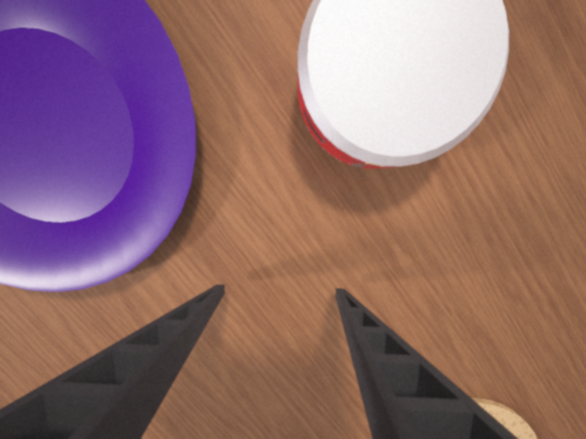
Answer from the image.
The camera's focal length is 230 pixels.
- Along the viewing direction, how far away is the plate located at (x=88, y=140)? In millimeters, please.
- 129 mm
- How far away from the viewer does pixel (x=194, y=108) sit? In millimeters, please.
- 129 mm
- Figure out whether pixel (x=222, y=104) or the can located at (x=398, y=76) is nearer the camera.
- The can located at (x=398, y=76)
